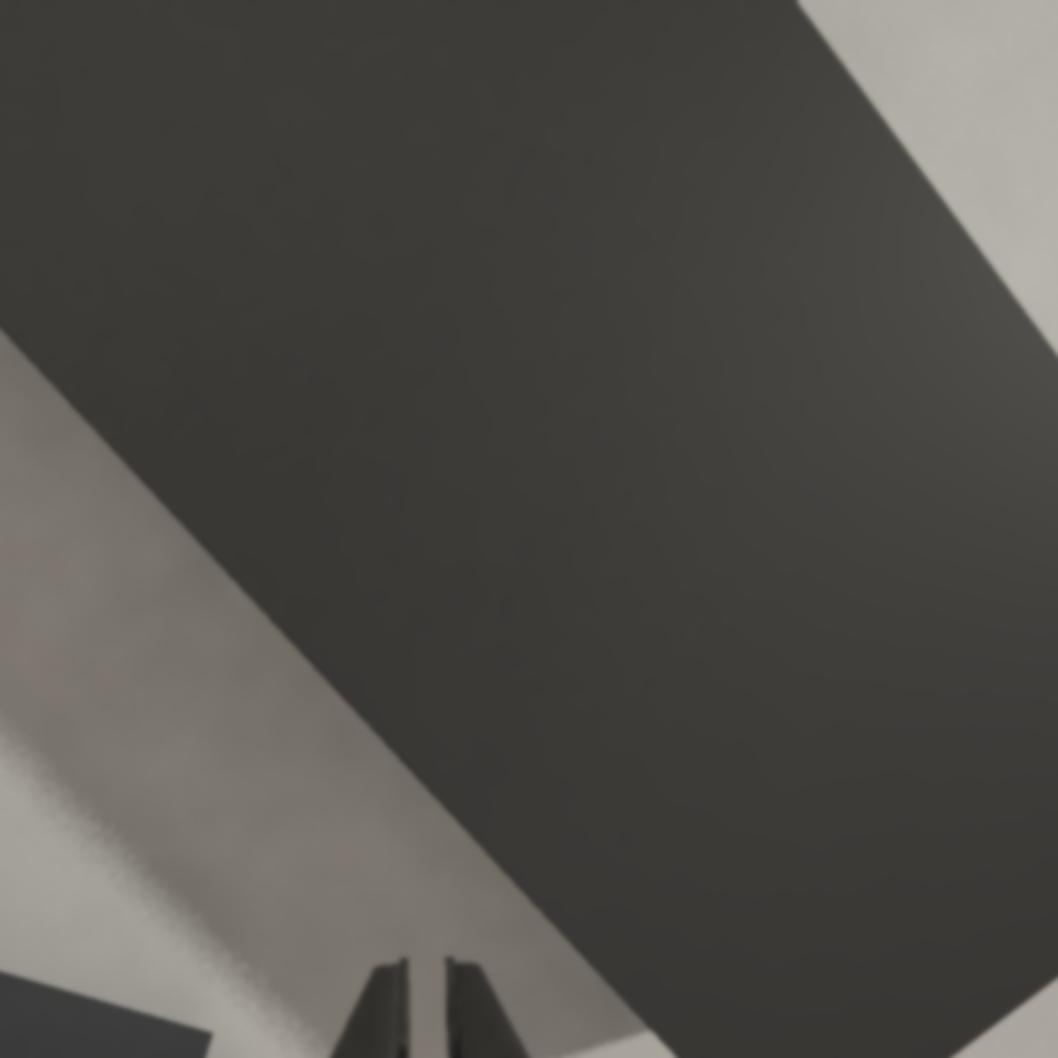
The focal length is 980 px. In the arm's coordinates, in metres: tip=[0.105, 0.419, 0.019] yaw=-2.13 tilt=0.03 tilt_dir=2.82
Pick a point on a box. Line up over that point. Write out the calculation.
Box: at (611, 471)
Spot straight below the gripper: (420, 738)
Offset right in the picture ≈ 0.028 m
Offset up in the picture ≈ 0.057 m
Picture right, in the arm's axes = (cos(yaw), sin(yaw)) = (cos(-2.13), sin(-2.13)) = (-0.531, -0.848)
Picture up, in the arm's axes = (-sin(yaw), cos(yaw)) = (0.848, -0.531)
Move = offset right × picture right + offset up × picture up = 0.028 × (-0.531, -0.848) + 0.057 × (0.848, -0.531) = (0.033, -0.054) m
New position = tip + move = (0.105, 0.419) + (0.033, -0.054) = (0.138, 0.365) m
Length of the move = √(0.033² + (-0.054)²) = 0.063 m
Lined up to begin with (within 0.02 m)? 0.063 ≥ 0.02, so no
